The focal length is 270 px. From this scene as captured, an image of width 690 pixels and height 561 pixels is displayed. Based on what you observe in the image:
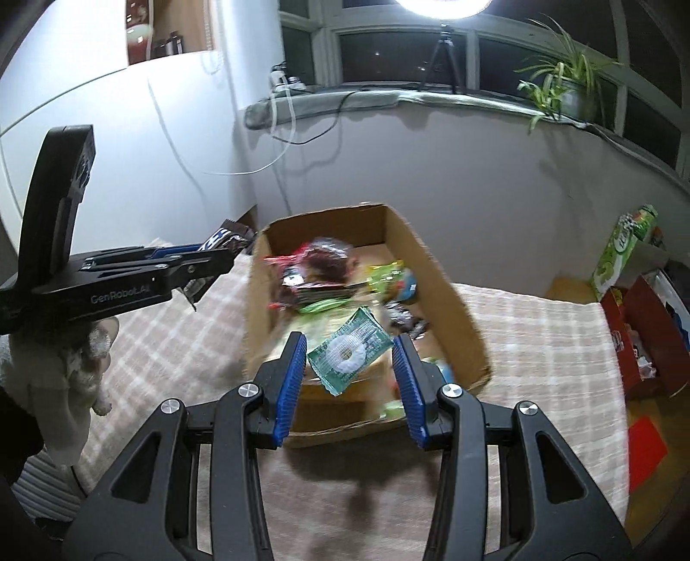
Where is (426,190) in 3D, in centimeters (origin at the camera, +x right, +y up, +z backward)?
(19.3, 19.8, -60.4)

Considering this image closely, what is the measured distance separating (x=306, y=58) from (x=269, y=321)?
127.3 centimetres

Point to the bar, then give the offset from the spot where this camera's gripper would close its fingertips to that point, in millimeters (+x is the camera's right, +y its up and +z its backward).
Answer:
[229, 240], offset (-97, 63, -71)

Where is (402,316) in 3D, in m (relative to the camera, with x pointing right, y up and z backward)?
(0.054, -0.042, -0.253)

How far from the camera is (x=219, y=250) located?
0.18 m

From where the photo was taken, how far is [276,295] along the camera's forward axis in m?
0.27

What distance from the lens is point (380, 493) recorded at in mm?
144

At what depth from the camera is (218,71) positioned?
1.616 feet

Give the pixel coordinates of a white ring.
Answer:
[349,356]

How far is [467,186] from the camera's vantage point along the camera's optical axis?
0.56 meters

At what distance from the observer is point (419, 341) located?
9.48 inches

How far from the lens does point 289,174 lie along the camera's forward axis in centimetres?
70.0

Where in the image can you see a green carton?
(621, 255)

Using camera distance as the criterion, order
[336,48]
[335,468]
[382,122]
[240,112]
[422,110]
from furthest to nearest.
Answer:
[336,48] → [240,112] → [382,122] → [422,110] → [335,468]

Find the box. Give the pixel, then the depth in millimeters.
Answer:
[436,263], 237 millimeters

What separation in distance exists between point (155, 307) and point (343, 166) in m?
0.53

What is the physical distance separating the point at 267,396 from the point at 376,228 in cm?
30.0

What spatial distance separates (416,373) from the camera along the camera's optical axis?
8.8 cm

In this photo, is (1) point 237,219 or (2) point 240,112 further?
(1) point 237,219

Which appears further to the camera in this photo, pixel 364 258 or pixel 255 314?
pixel 364 258

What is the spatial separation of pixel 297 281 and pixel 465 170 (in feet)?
1.60
